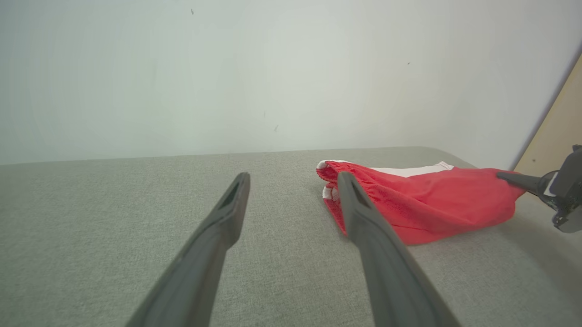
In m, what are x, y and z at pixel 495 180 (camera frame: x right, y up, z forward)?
(0.307, -0.010, 0.326)

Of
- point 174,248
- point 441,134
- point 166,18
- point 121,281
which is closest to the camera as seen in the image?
point 121,281

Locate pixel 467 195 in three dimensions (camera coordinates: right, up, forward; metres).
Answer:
(0.243, -0.032, 0.303)

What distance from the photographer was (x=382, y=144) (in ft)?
2.452

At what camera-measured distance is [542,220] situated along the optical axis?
1.136 feet

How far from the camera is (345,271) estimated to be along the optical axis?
22.1 centimetres

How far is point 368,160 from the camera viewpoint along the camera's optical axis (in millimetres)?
456

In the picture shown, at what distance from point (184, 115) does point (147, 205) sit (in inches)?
12.53

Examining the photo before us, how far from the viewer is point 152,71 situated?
1.508 ft

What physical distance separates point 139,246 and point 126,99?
40.2 cm

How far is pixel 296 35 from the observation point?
1.687 ft

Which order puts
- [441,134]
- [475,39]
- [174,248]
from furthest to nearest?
1. [441,134]
2. [475,39]
3. [174,248]

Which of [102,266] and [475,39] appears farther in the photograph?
[475,39]

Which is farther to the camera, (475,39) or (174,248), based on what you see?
(475,39)

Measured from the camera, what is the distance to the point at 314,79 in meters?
0.577

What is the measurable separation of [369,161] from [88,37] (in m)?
0.603

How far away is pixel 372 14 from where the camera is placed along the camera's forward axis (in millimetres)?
544

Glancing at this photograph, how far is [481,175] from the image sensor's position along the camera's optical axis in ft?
1.137

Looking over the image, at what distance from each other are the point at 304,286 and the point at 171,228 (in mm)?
154

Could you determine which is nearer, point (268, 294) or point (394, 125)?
point (268, 294)

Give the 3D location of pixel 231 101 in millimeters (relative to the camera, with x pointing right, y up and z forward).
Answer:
(-149, 175, 538)

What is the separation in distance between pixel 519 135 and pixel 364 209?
1354mm

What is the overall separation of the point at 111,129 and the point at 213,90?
0.799 ft
